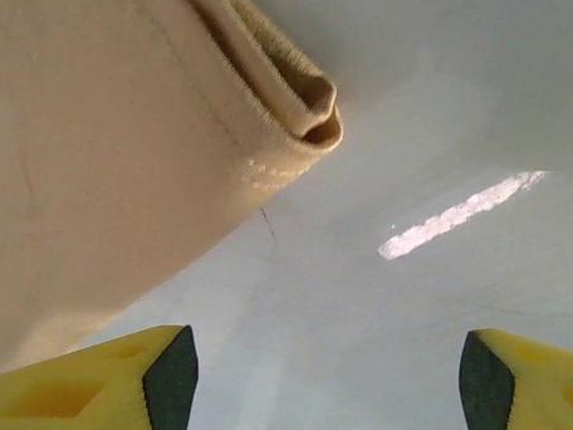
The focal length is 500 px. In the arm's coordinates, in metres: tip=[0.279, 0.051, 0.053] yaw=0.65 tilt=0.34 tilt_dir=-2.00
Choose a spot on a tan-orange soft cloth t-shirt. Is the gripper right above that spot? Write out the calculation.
Tan-orange soft cloth t-shirt: pixel (116, 107)
Where the gripper would land: (375, 218)
Gap right in the picture ~ -0.069 m
Gap up in the picture ~ 0.022 m
Picture right, in the arm's axes = (cos(yaw), sin(yaw)) = (cos(0.65), sin(0.65)) = (0.796, 0.605)
Picture up, in the arm's axes = (-sin(yaw), cos(yaw)) = (-0.605, 0.796)
Move = gap right * picture right + gap up * picture up = -0.069 * (0.796, 0.605) + 0.022 * (-0.605, 0.796) = (-0.068, -0.024) m
Target = tip + move = (0.279, 0.051) + (-0.068, -0.024) = (0.211, 0.027) m
Distance to move = sqrt((-0.068)**2 + (-0.024)**2) = 0.072 m
Lined up (within 0.02 m)? 0.072 >= 0.02, so no
